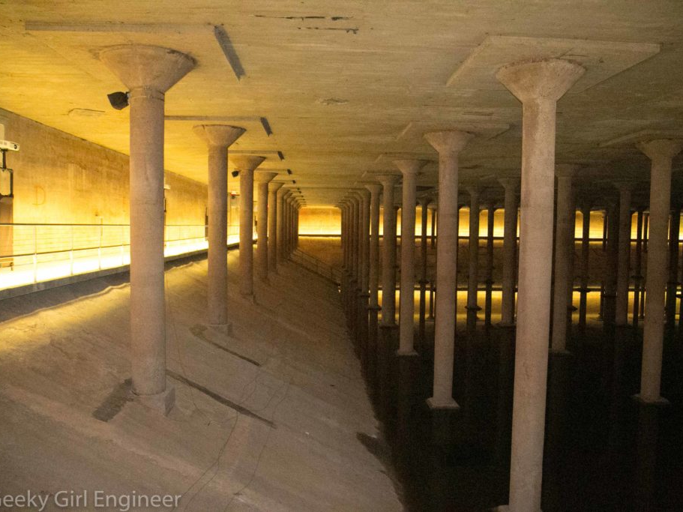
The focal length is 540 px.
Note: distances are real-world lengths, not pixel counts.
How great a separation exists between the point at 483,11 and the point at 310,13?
1.83 metres

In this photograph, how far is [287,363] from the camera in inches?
520

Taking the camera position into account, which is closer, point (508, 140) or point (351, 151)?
point (508, 140)

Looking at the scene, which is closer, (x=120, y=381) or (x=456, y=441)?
(x=120, y=381)

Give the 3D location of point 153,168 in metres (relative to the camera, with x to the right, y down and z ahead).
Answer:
(-2.59, -1.21, 7.46)

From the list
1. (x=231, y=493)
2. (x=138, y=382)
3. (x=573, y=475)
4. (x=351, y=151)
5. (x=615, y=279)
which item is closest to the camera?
(x=231, y=493)

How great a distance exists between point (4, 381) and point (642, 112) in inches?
444

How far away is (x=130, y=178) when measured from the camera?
24.2 feet

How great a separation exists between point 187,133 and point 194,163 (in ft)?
26.0

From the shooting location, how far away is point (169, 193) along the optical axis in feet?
88.2

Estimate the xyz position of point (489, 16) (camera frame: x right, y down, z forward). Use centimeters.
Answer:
(160, -258, 579)

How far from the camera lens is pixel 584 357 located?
1748 centimetres

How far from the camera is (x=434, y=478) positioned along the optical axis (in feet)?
29.3

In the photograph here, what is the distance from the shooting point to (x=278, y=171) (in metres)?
22.2

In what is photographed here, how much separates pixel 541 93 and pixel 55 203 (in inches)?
549

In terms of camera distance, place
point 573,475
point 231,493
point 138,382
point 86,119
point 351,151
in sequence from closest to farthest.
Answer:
point 231,493, point 138,382, point 573,475, point 86,119, point 351,151

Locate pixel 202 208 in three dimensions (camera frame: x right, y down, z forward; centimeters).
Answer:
(-909, -315, 3553)

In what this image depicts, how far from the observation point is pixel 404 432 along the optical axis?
429 inches

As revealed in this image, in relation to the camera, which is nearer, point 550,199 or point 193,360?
point 550,199

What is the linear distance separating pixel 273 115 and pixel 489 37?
6080mm

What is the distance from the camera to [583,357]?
17.5 m

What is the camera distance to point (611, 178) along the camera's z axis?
21.0m

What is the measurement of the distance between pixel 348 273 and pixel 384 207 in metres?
22.1
